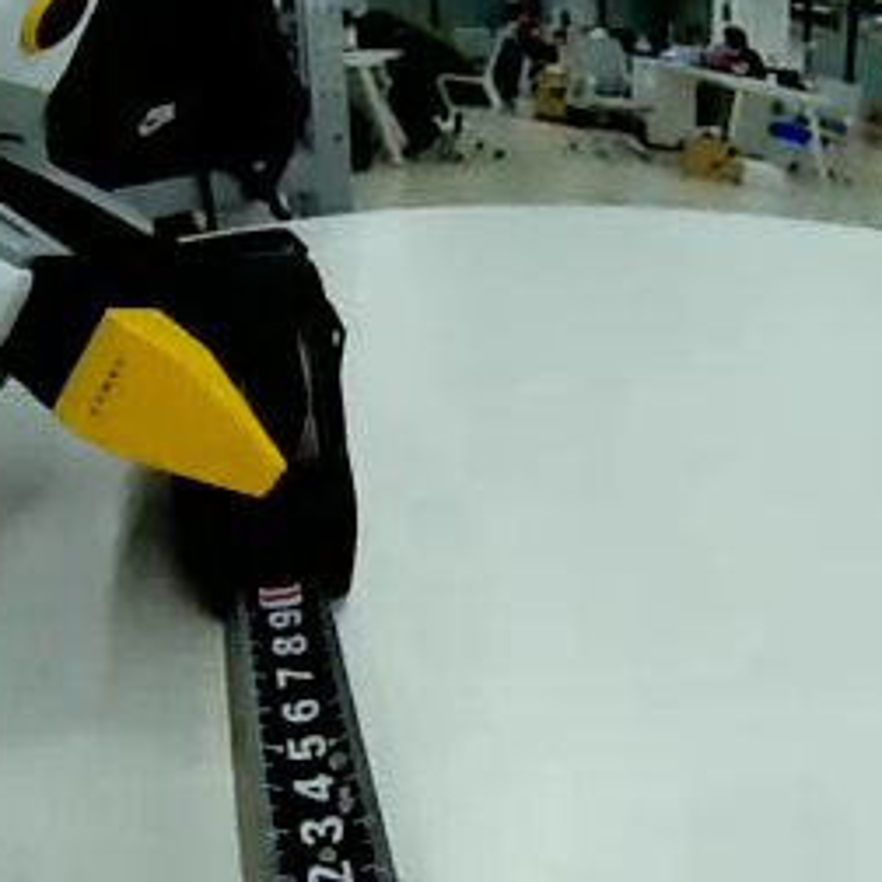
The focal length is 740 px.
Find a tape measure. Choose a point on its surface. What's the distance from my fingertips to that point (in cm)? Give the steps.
Where the fingertips would meet: pixel (375, 875), depth ≈ 12.5 cm
Tape measure: pixel (330, 876), depth ≈ 11.9 cm
Ahead = object depth - fingertip depth = 11.9 - 12.5 = -0.6 cm
Right of the fingertips ≈ -0.8 cm
Down from the fingertips ≈ -0.3 cm
Total distance = √(ahead² + right² + down²) = √((-0.6)² + (-0.8)² + (-0.3)²) = 1.0 cm
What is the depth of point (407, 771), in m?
0.162
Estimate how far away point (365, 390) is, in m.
0.309
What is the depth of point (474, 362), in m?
0.321
